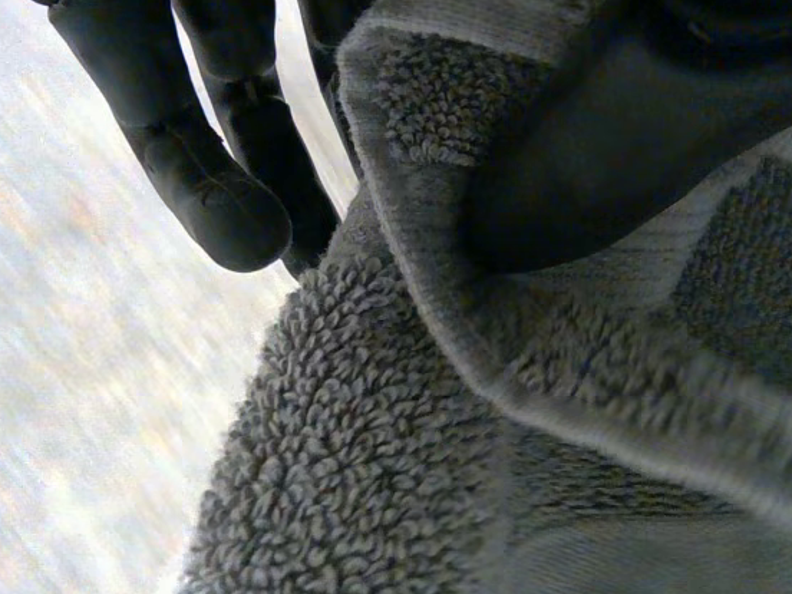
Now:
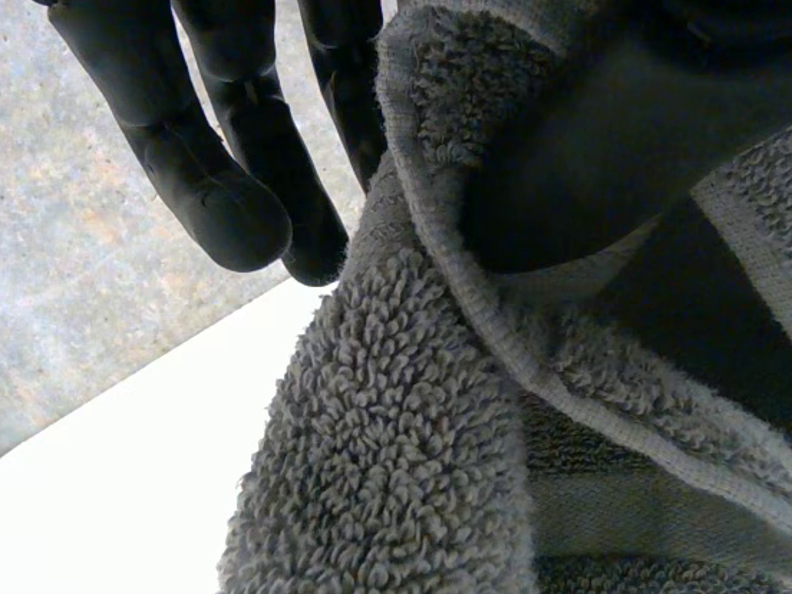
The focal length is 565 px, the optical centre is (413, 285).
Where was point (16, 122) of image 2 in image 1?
[93, 355]
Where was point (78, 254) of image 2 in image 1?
[136, 469]
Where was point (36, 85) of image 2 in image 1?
[113, 322]
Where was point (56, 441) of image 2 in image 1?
out of view
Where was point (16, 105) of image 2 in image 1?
[95, 340]
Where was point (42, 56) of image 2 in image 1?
[120, 298]
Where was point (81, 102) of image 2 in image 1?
[149, 333]
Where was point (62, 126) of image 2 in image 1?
[131, 355]
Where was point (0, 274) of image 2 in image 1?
[65, 493]
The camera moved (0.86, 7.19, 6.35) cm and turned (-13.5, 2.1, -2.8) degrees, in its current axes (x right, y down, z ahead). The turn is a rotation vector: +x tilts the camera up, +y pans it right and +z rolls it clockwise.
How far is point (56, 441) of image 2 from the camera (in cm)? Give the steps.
Same point in image 1: out of view, so can't triangulate
Depth by eye ≈ 56.0 cm
